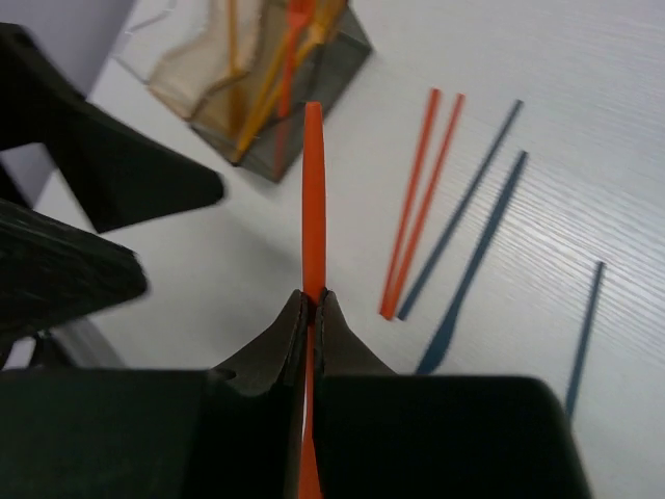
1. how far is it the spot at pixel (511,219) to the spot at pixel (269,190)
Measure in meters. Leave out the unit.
0.221
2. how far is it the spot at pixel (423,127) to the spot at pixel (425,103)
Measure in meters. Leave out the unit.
0.021
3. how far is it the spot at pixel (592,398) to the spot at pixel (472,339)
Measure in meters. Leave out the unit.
0.081
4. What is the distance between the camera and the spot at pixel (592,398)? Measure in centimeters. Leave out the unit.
25.7
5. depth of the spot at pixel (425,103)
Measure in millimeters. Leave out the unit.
337
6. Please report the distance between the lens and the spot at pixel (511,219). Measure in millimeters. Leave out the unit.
294
